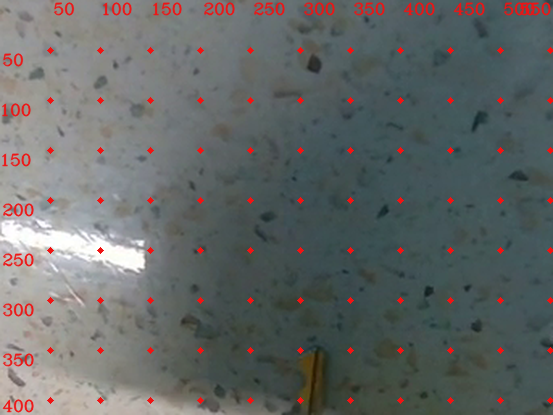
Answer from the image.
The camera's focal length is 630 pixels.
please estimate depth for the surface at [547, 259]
About 0.087 m

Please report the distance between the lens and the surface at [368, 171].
About 0.087 m

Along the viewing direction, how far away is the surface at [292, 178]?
About 0.089 m

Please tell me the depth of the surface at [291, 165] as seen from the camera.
About 0.088 m

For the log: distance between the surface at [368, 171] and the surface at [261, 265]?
About 0.021 m

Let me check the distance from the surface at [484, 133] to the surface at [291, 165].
About 0.025 m

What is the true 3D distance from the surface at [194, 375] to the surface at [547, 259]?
About 0.056 m

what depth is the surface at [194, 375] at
About 0.102 m

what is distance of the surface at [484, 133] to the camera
About 0.083 m

